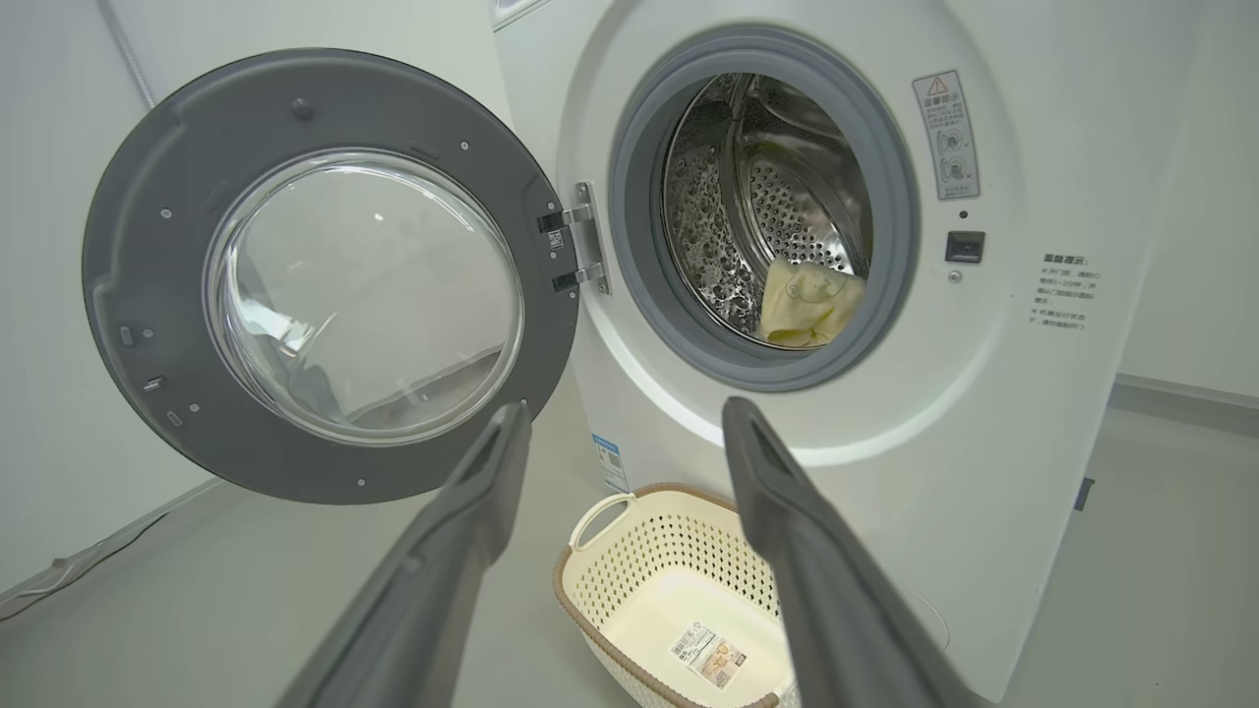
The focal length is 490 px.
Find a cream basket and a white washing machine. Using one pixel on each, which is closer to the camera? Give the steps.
Cream basket: at (666, 573), depth ≈ 66.2 cm
White washing machine: at (365, 257), depth ≈ 43.6 cm
Depths: 43.6 < 66.2
Closer to the camera: white washing machine
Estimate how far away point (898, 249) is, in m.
0.35
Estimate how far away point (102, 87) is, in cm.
77.6
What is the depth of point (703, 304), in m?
0.59
